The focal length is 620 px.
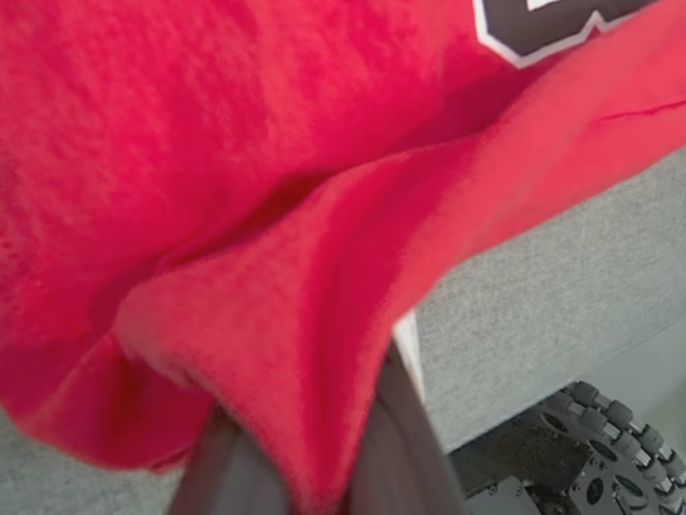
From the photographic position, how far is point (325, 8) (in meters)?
0.119

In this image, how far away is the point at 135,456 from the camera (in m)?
0.116

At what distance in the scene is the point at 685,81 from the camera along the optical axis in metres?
0.196

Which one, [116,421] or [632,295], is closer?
[116,421]

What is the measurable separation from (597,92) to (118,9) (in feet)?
0.411

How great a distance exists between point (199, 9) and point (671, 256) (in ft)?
0.718

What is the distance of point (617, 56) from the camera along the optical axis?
16.8 cm

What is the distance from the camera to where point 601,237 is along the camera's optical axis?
211mm

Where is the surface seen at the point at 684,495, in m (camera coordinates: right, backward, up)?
(0.310, -0.582, -0.217)

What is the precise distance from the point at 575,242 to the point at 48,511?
16.7 cm

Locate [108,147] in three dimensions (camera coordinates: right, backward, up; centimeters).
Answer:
(-3.9, -10.0, 1.8)

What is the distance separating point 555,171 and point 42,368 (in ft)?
0.437

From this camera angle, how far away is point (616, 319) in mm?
248

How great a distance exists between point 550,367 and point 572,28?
0.122 metres

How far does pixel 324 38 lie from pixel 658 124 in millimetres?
122

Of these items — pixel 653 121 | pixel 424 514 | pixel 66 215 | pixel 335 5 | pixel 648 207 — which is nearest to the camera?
pixel 424 514

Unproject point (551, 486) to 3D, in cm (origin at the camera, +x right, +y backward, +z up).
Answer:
(18.4, -56.0, -20.2)

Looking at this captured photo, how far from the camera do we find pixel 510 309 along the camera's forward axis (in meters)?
0.195

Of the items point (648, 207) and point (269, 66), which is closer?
point (269, 66)

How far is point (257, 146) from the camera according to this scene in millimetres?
118

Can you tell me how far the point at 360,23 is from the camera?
0.408ft

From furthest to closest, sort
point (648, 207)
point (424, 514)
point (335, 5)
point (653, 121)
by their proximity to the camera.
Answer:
point (648, 207)
point (653, 121)
point (335, 5)
point (424, 514)

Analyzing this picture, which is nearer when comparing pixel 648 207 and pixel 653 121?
pixel 653 121
